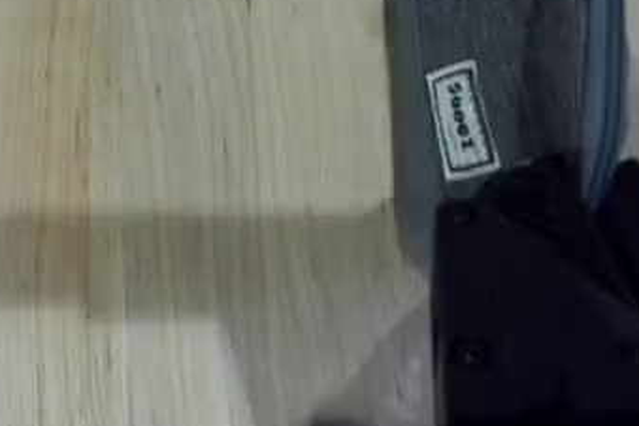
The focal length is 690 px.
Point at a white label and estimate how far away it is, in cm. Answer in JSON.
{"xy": [458, 119], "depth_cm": 22.8}
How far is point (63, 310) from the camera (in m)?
0.222
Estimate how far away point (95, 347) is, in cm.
22.1
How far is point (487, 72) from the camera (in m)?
0.223
